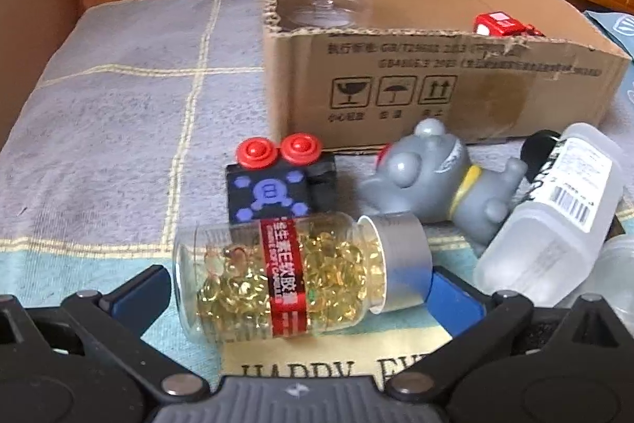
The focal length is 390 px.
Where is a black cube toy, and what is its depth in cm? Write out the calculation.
Pixel: (288, 180)
Opposite edges: (227, 182), (335, 170)
Size in pixels = √((335 − 227)² + (182 − 170)²) = 109 px
Physical size ≈ 5.0 cm
Distance from the camera = focal length × physical size / size in pixels = 390 × 5.0 / 109 = 17.9 cm
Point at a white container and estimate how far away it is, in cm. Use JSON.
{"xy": [547, 246], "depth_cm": 12.3}
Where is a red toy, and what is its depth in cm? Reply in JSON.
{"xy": [501, 24], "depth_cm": 26.1}
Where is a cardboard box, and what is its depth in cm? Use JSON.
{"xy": [355, 88], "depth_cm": 18.8}
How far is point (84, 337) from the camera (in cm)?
7.4
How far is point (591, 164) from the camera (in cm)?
13.8
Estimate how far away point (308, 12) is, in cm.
28.5
